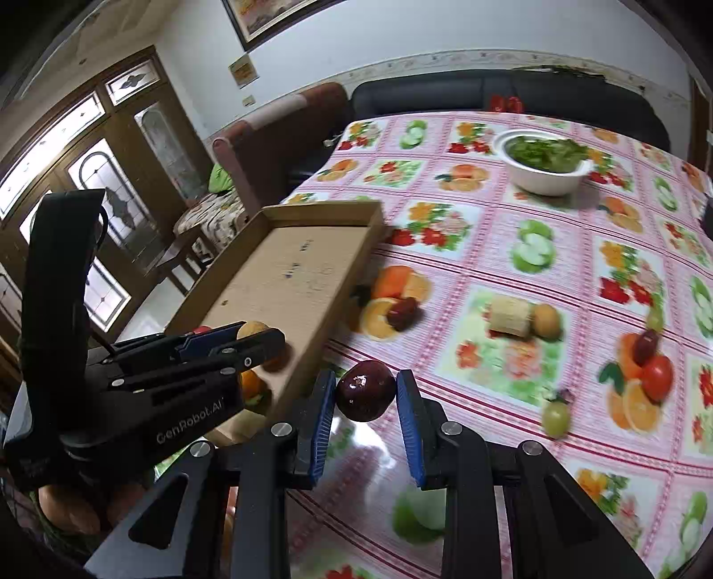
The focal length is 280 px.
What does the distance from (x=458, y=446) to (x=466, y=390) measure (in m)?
0.13

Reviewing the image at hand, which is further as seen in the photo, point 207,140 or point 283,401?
point 207,140

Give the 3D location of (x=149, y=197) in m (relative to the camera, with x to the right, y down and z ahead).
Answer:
(-2.314, -1.177, 2.122)

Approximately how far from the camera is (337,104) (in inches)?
56.28

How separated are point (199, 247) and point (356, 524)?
2.50 metres

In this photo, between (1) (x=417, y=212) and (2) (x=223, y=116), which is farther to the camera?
(2) (x=223, y=116)

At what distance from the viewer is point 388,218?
0.34 meters

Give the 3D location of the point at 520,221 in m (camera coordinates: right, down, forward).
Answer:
(0.182, -0.099, 0.270)

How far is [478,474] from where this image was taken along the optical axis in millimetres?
55

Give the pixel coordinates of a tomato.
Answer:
(657,376)

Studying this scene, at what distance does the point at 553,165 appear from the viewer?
0.26 m

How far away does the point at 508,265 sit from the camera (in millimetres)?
241

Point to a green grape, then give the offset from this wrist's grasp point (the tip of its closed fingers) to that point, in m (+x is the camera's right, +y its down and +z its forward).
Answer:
[554, 417], offset (0.120, 0.034, 0.004)

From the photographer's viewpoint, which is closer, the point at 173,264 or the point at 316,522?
the point at 316,522

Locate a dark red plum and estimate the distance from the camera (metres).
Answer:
[366,391], 0.110 metres

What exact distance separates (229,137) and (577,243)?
1379 millimetres

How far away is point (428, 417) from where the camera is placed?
82mm

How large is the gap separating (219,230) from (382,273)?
5.992 feet

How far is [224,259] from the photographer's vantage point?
1.132 ft

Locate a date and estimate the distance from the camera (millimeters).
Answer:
(403, 312), 225 millimeters

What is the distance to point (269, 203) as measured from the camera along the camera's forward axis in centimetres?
135.8
